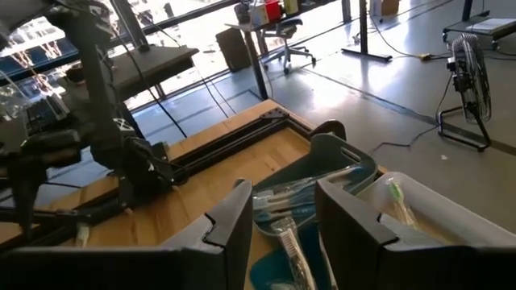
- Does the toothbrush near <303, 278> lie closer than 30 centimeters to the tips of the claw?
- yep
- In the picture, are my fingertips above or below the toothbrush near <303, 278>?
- above
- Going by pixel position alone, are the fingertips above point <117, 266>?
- yep
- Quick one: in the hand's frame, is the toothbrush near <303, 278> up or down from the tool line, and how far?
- 18.7 centimeters down
